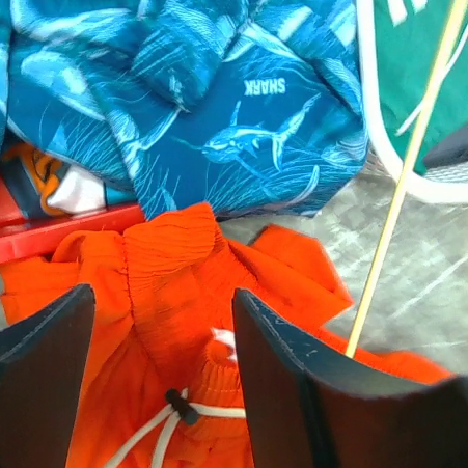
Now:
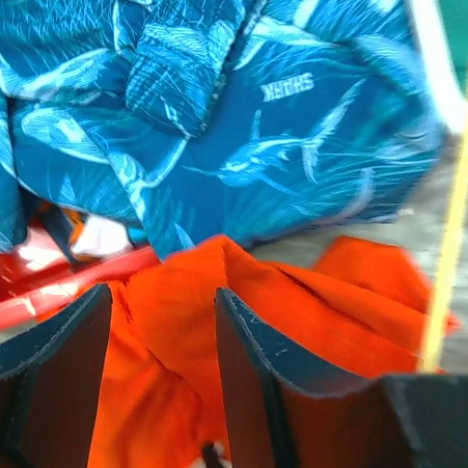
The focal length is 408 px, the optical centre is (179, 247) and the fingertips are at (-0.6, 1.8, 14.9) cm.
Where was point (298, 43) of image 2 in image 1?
[277, 52]
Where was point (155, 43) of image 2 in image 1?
[174, 18]
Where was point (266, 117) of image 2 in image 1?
[244, 108]
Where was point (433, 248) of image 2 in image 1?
[334, 244]
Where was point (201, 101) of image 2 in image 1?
[205, 80]
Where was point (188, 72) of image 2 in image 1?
[199, 52]
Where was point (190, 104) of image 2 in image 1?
[196, 81]
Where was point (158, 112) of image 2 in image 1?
[162, 82]
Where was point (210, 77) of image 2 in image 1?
[216, 61]
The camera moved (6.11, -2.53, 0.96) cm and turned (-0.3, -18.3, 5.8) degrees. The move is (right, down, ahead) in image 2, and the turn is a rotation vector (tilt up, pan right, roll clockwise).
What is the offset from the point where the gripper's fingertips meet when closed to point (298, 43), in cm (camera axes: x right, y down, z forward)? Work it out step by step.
Same point in image 1: (277, 52)
Lens distortion: small
Without the rotation = (277, 52) rotated by (0.3, 18.3, -5.8) degrees = (407, 6)
Disparity in x = 407 - 298 = 109 px
Pixels from centre = 407 - 179 = 228 px
Depth = (focal length × move right - pixels from centre × move ahead) / disparity = (408 × 6.11 - 228 × 0.96) / 109 = (2492.88 - 218.88) / 109 = 2274 / 109 = 20.9 cm
Right of the camera ≈ 6.2 cm
Down from the camera ≈ -10.7 cm
Offset = (right, down, depth) - fingertips = (6.2, -10.7, 20.9) - (-0.6, 1.8, 14.9) = (6.8, -12.5, 6.0) cm
Between the fingers? no
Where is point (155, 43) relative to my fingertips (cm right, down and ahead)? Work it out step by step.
Same point in image 1: (174, 18)
Lens distortion: small
Without the rotation = (174, 18) rotated by (0.3, 18.3, -5.8) degrees = (283, 1)
Disparity in x = 283 - 155 = 128 px
Pixels from centre = 283 - 179 = 104 px
Depth = (focal length × move right - pixels from centre × move ahead) / disparity = (408 × 6.11 - 104 × 0.96) / 128 = (2492.88 - 99.84) / 128 = 2393.04 / 128 = 18.7 cm
Right of the camera ≈ -1.1 cm
Down from the camera ≈ -9.5 cm
Offset = (right, down, depth) - fingertips = (-1.1, -9.5, 18.7) - (-0.6, 1.8, 14.9) = (-0.5, -11.3, 3.8) cm
Between the fingers? no
